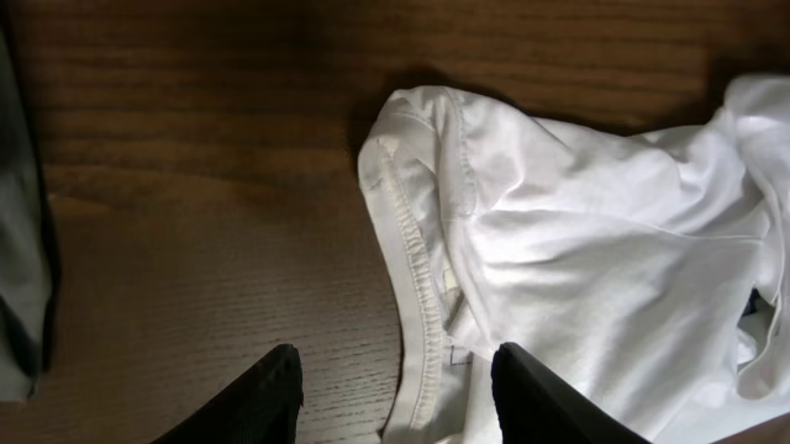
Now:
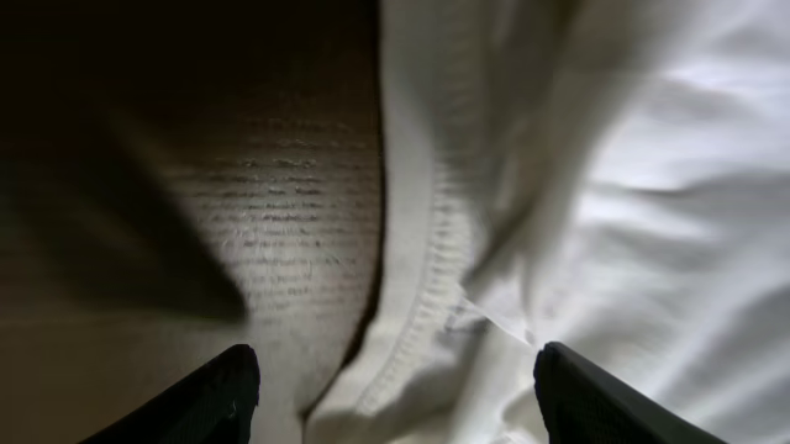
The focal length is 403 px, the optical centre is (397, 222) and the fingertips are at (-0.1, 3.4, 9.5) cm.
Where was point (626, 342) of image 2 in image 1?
[553, 349]
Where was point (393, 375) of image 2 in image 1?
[426, 395]
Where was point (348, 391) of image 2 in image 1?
[403, 410]
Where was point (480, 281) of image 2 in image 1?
[454, 325]
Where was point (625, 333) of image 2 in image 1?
[550, 344]
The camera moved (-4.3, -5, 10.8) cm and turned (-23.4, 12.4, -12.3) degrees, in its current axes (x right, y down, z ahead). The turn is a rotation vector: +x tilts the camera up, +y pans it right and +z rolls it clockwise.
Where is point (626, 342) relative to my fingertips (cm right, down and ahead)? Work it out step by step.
Match in image 1: (553, 349)
Lens distortion: small
Corrected for the turn = (553, 349) rotated by (23.4, -12.4, 12.3) degrees = (443, 197)
Parallax in x = 443 - 626 = -183 px
Pixels from centre = 443 - 397 = 46 px
Depth = (focal length * move right - pixels from centre * move ahead) / parallax = (403 * (-4.3) - 46 * 10.8) / (-183) = (-1732.9 - 496.8) / (-183) = -2229.7 / (-183) = 12.2 cm
Right of the camera = (x - centre x) * depth / focal length = (626 - 397) * 12.2 / 403 = 6.9 cm
Down from the camera = (y - centre y) * depth / focal length = (342 - 222) * 12.2 / 403 = 3.6 cm
From the fingertips = (right, down, depth) - fingertips = (6.9, 3.6, 12.2) - (-0.1, 3.4, 9.5) = (7.0, 0.2, 2.7) cm
Between the fingers? no
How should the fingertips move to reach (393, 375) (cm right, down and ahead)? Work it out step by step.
Match in image 1: (426, 395)
Lens distortion: small
Corrected for the turn = (426, 395) rotated by (23.4, -12.4, 12.3) degrees = (321, 215)
Parallax in y = 215 - 375 = -160 px
Pixels from centre = 215 - 222 = -7 px
Depth = (focal length * move down - pixels from centre * move ahead) / parallax = (403 * (-5) - (-7) * 10.8) / (-160) = (-2015 - (-75.6)) / (-160) = -1939.4 / (-160) = 12.1 cm
Right of the camera = (x - centre x) * depth / focal length = (393 - 397) * 12.1 / 403 = -0.1 cm
Down from the camera = (y - centre y) * depth / focal length = (375 - 222) * 12.1 / 403 = 4.6 cm
From the fingertips = (right, down, depth) - fingertips = (-0.1, 4.6, 12.1) - (-0.1, 3.4, 9.5) = (0.0, 1.2, 2.6) cm
Between the fingers? no
